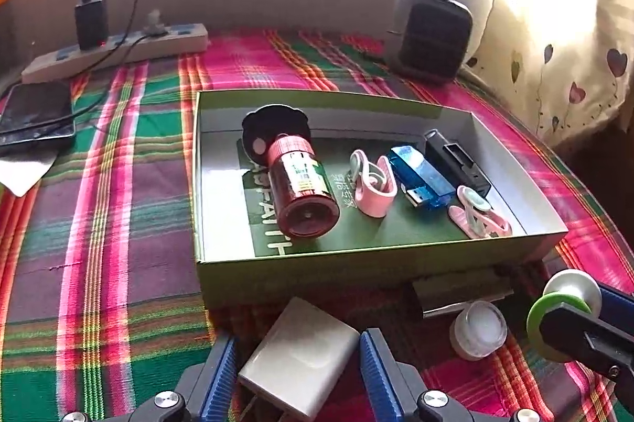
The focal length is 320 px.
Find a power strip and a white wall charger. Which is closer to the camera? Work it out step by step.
Power strip: at (114, 55), depth ≈ 29.2 cm
White wall charger: at (301, 371), depth ≈ 11.0 cm
Compare the depths: 11.0 < 29.2
Answer: white wall charger
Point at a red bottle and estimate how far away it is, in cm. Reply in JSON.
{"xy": [303, 186], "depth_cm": 14.9}
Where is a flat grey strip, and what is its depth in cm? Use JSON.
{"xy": [461, 291], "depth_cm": 15.5}
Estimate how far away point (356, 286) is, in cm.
14.6
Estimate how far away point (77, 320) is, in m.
0.125
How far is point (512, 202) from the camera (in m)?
0.222
